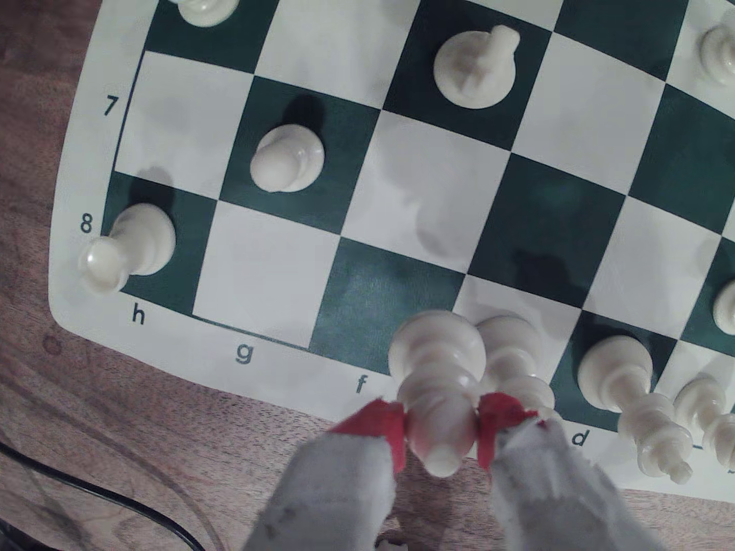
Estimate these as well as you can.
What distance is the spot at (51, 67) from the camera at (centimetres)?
Approximately 16.1 centimetres.
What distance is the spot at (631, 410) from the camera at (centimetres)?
Approximately 15.2 centimetres.
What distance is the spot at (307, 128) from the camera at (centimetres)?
Approximately 16.5 centimetres.
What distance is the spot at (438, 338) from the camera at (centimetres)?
Approximately 12.8 centimetres.
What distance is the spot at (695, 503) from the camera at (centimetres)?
Approximately 20.1 centimetres.
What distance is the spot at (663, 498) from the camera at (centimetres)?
Approximately 19.9 centimetres.
